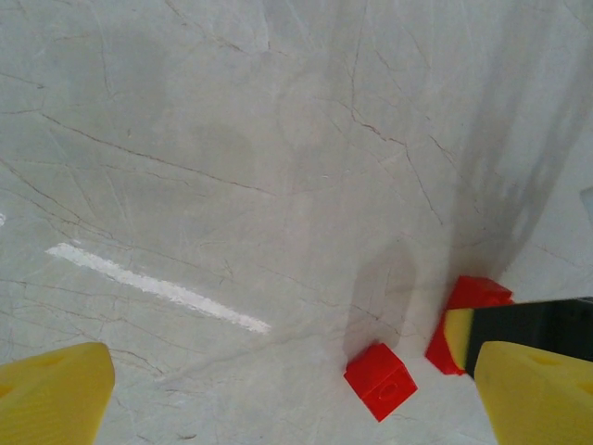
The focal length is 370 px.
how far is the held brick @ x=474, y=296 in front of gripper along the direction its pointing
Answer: Estimated 4.4 inches.
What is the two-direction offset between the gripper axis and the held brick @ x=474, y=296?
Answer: Move 4.4 inches to the right and 2.6 inches down.
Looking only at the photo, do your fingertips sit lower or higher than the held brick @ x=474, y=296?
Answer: In the photo, the fingertips appear lower than the held brick @ x=474, y=296.
